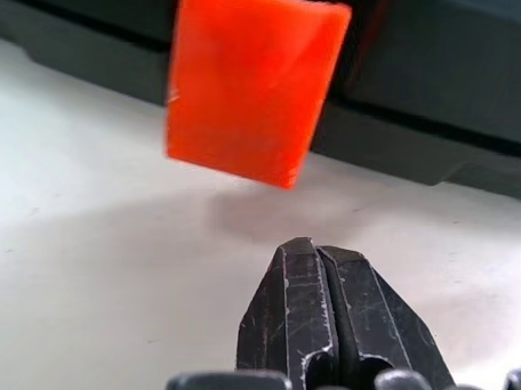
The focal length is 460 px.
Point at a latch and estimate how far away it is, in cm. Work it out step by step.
Position in the image: (253, 78)
Opposite edges: (170, 58), (324, 99)
Size in pixels = sqrt((324 - 170)^2 + (99 - 58)^2) = 159 px
True size ≈ 2.8 cm
Depth = focal length * true size / size in pixels = 460 * 2.8 / 159 = 8.1 cm
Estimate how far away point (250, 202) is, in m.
0.127
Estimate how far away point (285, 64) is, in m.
0.077
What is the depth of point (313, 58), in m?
0.077
